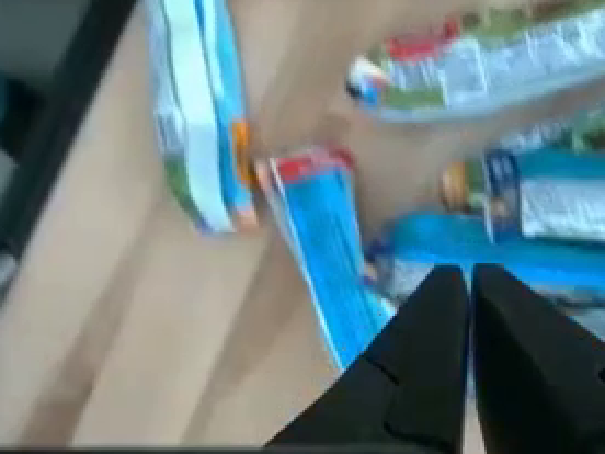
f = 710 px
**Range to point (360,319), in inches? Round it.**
The depth is 11 in.

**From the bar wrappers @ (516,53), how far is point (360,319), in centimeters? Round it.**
Close to 12 cm.

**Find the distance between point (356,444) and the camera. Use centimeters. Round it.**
I'd estimate 6 cm.

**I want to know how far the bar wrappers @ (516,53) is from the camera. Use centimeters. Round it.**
Approximately 26 cm.

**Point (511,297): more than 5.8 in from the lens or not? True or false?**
False.

